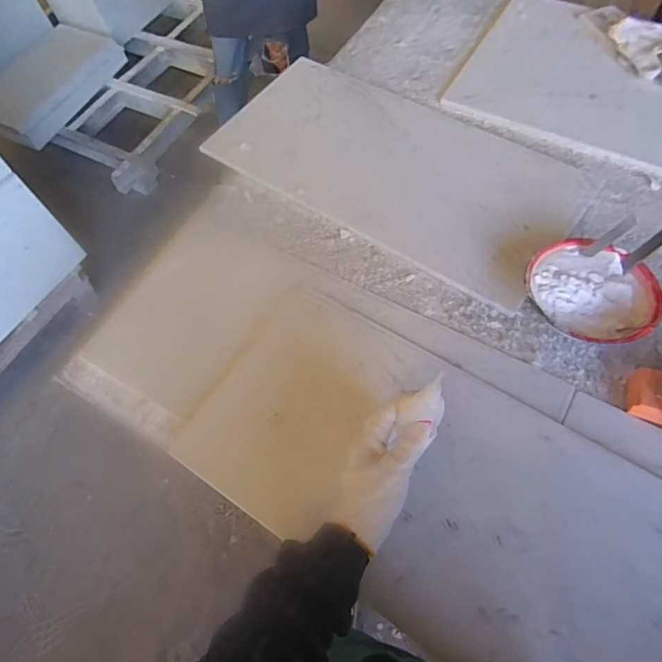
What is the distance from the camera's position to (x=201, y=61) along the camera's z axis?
6.732ft

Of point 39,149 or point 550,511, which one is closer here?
point 550,511

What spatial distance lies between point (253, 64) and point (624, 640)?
1710 millimetres

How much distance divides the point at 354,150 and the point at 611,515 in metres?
0.651

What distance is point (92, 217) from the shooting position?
188.8 centimetres

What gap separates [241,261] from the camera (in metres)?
0.721

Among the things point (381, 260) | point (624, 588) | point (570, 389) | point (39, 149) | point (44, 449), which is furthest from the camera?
point (39, 149)

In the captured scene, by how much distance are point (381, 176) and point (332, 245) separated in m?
0.152

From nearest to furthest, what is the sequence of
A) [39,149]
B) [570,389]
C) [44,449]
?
[570,389] → [44,449] → [39,149]

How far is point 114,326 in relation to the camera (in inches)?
25.66

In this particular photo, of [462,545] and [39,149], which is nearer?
[462,545]

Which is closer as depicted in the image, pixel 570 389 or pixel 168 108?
pixel 570 389

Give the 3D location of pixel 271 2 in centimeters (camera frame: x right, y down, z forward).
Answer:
(-18.4, -92.6, 138.3)

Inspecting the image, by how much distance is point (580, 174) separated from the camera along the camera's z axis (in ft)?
2.632

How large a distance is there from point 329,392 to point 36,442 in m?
1.223

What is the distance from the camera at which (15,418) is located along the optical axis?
1.412 metres

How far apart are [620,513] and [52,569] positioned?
53.43 inches

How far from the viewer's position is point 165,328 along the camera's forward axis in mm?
673

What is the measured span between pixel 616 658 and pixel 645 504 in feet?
0.533

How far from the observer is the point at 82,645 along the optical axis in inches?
42.88

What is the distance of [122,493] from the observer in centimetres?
126.4

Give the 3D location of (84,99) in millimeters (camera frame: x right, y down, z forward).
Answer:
(-983, -900, 1794)

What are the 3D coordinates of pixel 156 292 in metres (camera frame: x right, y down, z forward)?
(-0.272, -0.055, 0.683)
